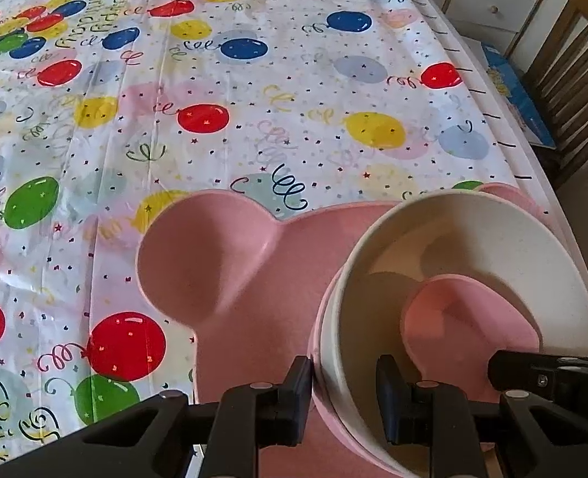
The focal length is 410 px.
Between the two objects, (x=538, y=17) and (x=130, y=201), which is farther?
(x=538, y=17)

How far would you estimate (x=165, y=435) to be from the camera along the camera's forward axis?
0.072m

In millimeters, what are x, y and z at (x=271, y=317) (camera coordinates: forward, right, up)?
(207, -12, -40)

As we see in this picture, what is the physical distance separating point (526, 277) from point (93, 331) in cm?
23.6

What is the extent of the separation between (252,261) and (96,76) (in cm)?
27.2

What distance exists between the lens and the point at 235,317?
19.8 cm

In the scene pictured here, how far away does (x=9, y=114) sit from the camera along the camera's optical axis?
31.3cm

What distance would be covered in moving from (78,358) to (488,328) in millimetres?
224

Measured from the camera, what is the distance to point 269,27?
15.68 inches

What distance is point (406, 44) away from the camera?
41.0 centimetres

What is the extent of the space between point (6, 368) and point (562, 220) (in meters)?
0.449

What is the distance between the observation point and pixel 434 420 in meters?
0.078

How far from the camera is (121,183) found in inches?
11.05

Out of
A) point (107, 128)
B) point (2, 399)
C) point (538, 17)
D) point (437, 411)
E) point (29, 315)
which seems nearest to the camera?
point (437, 411)

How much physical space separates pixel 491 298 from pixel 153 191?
228 millimetres

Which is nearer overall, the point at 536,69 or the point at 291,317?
the point at 291,317

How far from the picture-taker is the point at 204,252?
8.15 inches

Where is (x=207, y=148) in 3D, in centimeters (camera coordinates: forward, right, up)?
(30.6, -6.7, 7.0)

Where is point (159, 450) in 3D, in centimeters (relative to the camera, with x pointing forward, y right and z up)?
(6.8, -2.7, -3.9)

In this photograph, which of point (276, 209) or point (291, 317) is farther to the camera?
point (276, 209)

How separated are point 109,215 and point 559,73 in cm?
114.2

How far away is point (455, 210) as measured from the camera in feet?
0.494

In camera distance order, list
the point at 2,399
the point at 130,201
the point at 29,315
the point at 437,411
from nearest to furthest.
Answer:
1. the point at 437,411
2. the point at 2,399
3. the point at 29,315
4. the point at 130,201
